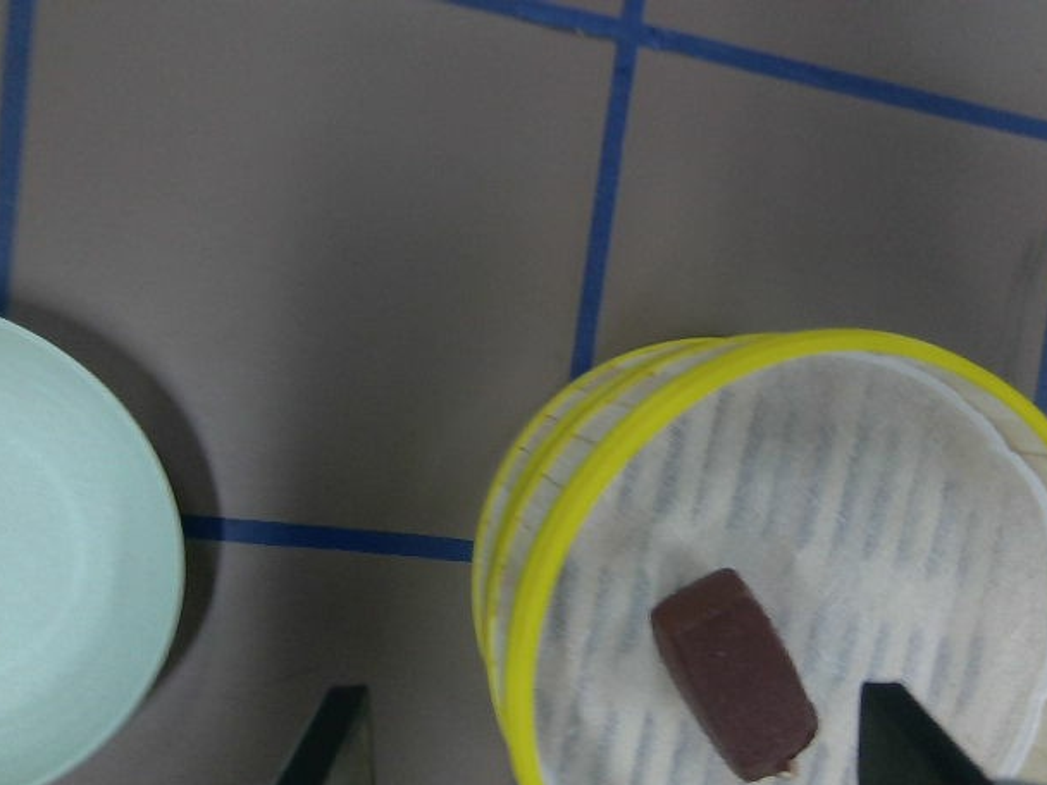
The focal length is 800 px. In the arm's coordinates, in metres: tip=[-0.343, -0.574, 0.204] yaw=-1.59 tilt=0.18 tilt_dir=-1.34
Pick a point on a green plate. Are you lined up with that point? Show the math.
Green plate: at (85, 517)
Spot straight below the gripper: (541, 590)
Gap right in the image ≈ -0.170 m
Gap up in the image ≈ 0.008 m
Image right, in the arm's axes = (cos(yaw), sin(yaw)) = (cos(-1.59), sin(-1.59)) = (-0.019, -1.000)
Image up, in the arm's axes = (-sin(yaw), cos(yaw)) = (1.000, -0.019)
Move = gap right * image right + gap up * image up = -0.170 * (-0.019, -1.000) + 0.008 * (1.000, -0.019) = (0.011, 0.170) m
Goal = tip + move = (-0.343, -0.574) + (0.011, 0.170) = (-0.332, -0.404) m
Length of the move = sqrt(0.011^2 + 0.170^2) = 0.170 m
Lined up (within 0.02 m)? 0.170 >= 0.02, so no
